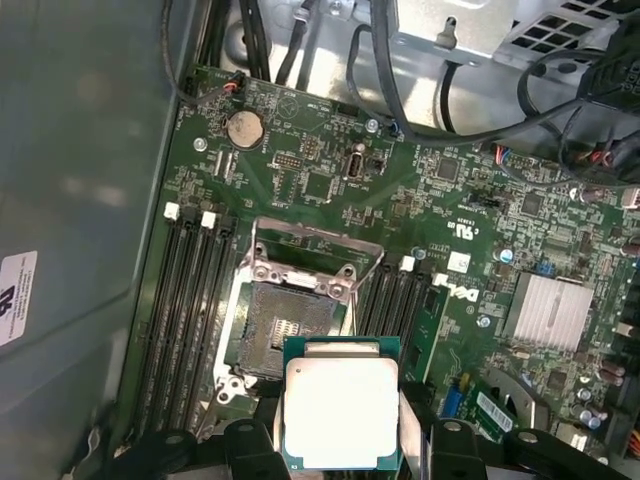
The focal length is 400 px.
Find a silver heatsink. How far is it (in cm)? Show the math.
Position in the image: (550, 309)
Edge pixels: (513, 302), (585, 323)
Apparent size = √((585 - 513)² + (323 - 302)²) = 75 px
True size ≈ 4.7 cm
Depth = focal length × true size / apparent size = 400 × 4.7 / 75 = 25.1 cm
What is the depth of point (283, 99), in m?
0.231
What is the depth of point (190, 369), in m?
0.243
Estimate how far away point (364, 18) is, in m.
0.244
